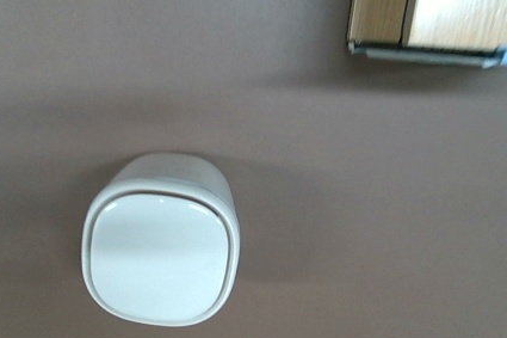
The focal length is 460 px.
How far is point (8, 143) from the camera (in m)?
0.498
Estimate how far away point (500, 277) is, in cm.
53.8
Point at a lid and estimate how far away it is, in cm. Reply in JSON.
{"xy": [160, 247], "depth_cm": 38.3}
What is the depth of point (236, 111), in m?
0.480
